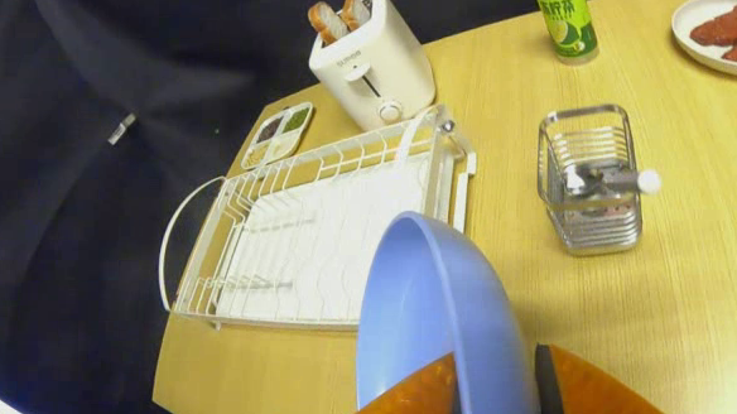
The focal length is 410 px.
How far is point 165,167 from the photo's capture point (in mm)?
1068

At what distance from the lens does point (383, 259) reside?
0.23 m

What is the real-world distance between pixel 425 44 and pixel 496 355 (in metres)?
0.72

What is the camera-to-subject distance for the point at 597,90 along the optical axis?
408 millimetres

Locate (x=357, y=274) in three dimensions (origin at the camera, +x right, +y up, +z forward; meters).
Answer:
(-0.014, -0.082, 0.441)

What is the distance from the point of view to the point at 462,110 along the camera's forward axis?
52.8cm

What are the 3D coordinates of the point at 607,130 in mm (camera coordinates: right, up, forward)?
(190, 72, 288)

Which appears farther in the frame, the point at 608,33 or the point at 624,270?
the point at 608,33

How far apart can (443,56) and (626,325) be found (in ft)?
1.85

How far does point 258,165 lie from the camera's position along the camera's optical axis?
72.9cm

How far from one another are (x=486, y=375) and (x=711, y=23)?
1.823 ft

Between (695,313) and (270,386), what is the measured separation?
44.5 centimetres

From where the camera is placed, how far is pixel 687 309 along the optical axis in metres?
0.23

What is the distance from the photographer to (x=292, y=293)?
49.1 centimetres

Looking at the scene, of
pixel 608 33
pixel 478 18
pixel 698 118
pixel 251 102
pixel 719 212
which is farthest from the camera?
pixel 251 102

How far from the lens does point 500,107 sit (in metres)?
0.49

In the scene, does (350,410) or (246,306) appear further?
(246,306)

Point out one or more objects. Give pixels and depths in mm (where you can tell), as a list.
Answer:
- wire basket (591, 183)
- toaster (370, 62): 492 mm
- dish rack (300, 239): 536 mm
